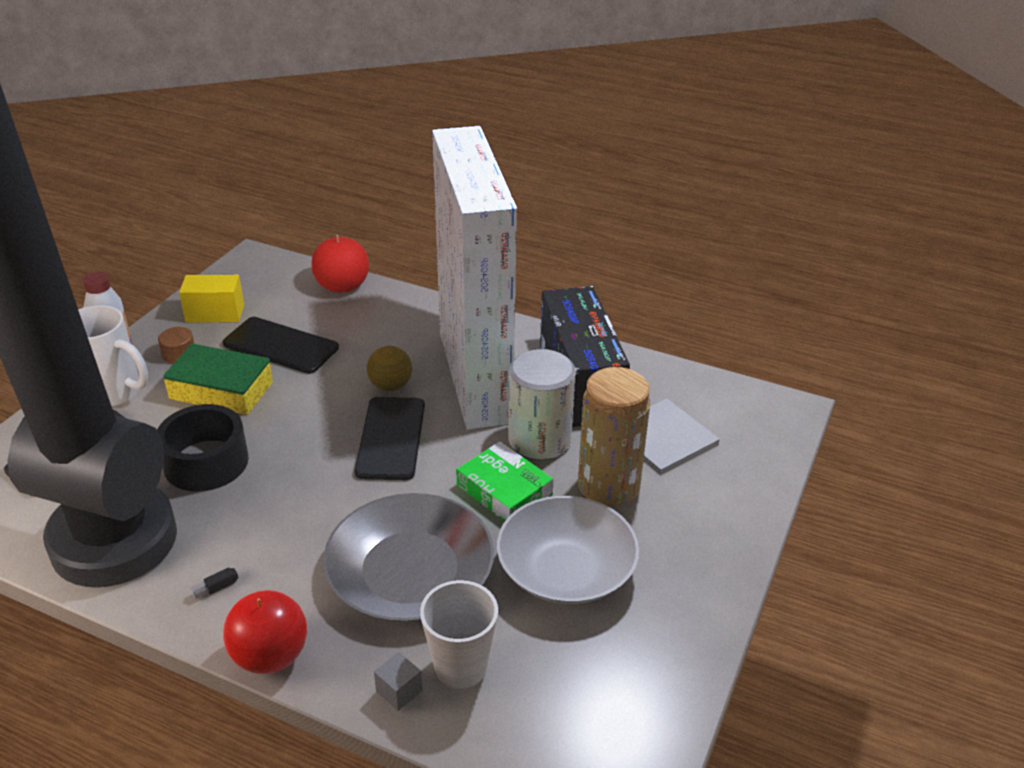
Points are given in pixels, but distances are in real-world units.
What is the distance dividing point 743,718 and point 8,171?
1.322 metres

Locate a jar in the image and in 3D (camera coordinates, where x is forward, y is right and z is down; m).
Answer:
[613, 435], at (1.079, 0.105, 0.053)

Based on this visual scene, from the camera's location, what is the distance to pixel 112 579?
104.3cm

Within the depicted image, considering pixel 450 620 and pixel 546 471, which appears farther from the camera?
pixel 546 471

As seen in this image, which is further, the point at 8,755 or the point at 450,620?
the point at 8,755

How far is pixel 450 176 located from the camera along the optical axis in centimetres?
112.9

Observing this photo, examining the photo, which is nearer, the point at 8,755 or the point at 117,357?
the point at 117,357

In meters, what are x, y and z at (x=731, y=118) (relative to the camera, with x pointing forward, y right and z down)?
(3.418, 0.719, -0.869)

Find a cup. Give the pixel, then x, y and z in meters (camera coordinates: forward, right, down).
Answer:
(459, 621), at (0.978, -0.049, 0.223)

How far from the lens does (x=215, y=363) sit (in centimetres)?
128.2

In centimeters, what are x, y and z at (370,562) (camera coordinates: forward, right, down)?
(107.6, -14.6, 18.4)

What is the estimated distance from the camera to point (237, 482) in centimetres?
117.3

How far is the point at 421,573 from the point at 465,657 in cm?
15.9

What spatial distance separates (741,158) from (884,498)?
147.2cm

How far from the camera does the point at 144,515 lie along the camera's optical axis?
3.550 ft

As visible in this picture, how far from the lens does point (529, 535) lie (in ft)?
3.594

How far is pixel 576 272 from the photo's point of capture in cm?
266.6

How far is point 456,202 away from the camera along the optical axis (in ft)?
3.603

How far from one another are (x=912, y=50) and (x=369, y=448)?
3.447 m
